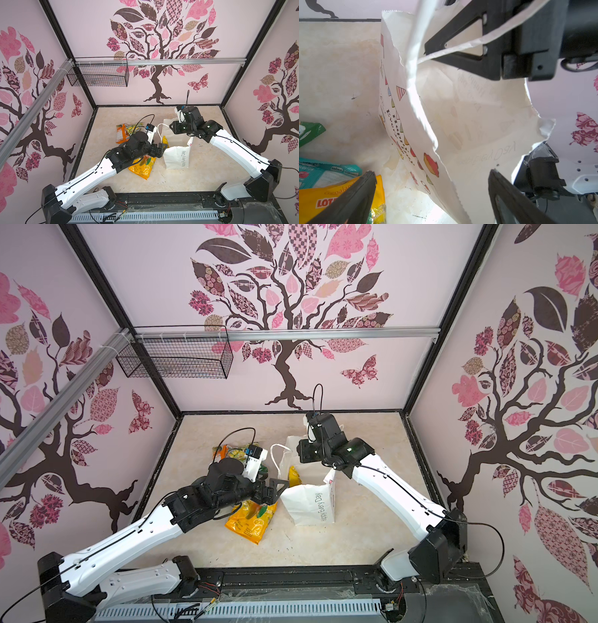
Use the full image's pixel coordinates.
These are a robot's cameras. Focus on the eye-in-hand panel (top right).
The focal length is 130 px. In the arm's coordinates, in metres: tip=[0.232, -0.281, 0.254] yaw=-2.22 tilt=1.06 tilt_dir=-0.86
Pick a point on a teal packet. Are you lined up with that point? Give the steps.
Teal packet: pixel (313, 173)
Where the gripper would land, going straight down: (390, 186)
Offset right in the picture ≈ -0.145 m
Offset up in the picture ≈ 0.021 m
Picture right, in the arm's axes = (cos(yaw), sin(yaw)) = (cos(-2.22), sin(-2.22)) = (-0.605, -0.797)
Picture up, in the arm's axes = (-sin(yaw), cos(yaw)) = (0.797, -0.605)
Move = offset right × picture right + offset up × picture up = -0.145 × (-0.605, -0.797) + 0.021 × (0.797, -0.605) = (0.104, 0.103) m
Goal = tip + move = (0.232, -0.281) + (0.104, 0.103) = (0.336, -0.178) m
Length of the move = √(0.104² + 0.103²) = 0.146 m
Lined up (within 0.02 m)? 0.146 ≥ 0.02, so no
